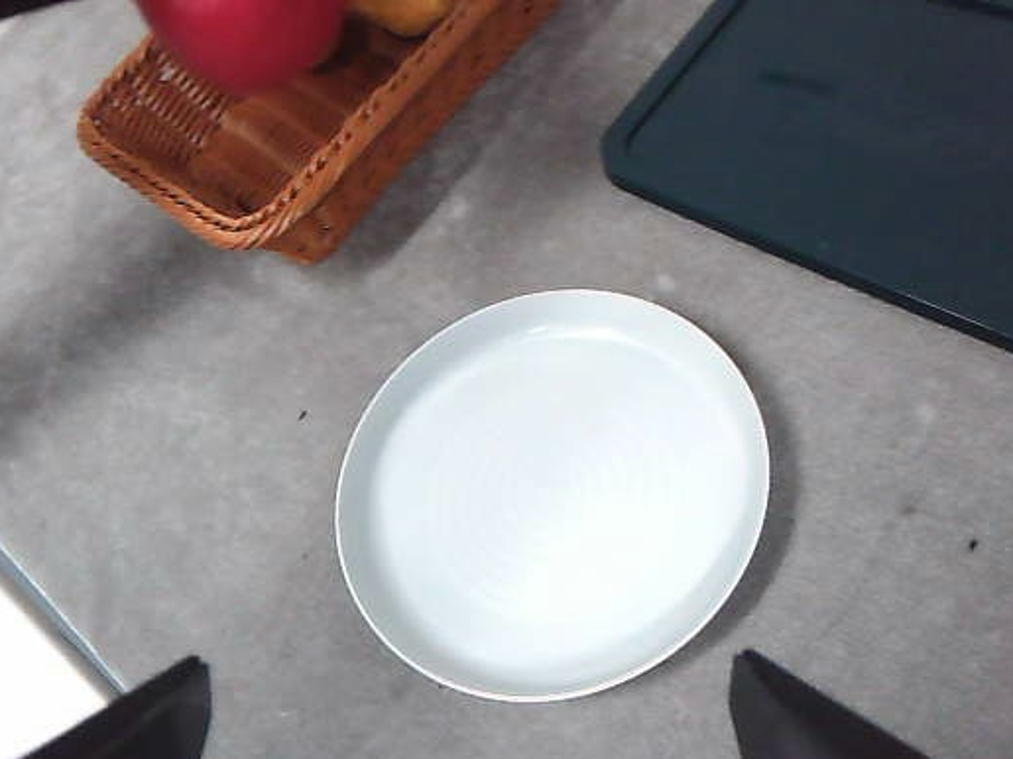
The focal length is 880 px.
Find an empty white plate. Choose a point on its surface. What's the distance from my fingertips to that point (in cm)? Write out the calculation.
Where the fingertips would meet: pixel (476, 682), depth ~ 12.3 cm
Empty white plate: pixel (553, 494), depth ~ 38.3 cm
Forward = object depth - fingertip depth = 38.3 - 12.3 = 26.0 cm
Right of the fingertips ~ 3.5 cm
Down from the fingertips ~ -1.9 cm
Total distance = sqrt(forward**2 + right**2 + down**2) = sqrt(26.0**2 + 3.5**2 + (-1.9)**2) = 26.3 cm
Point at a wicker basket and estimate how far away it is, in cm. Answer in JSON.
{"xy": [297, 136], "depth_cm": 52.5}
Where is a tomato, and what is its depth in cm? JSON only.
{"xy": [244, 34], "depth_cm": 32.1}
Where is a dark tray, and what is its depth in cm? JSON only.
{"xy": [888, 150], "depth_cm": 39.5}
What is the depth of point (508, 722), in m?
0.353
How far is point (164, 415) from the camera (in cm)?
48.4
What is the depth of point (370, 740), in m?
0.369
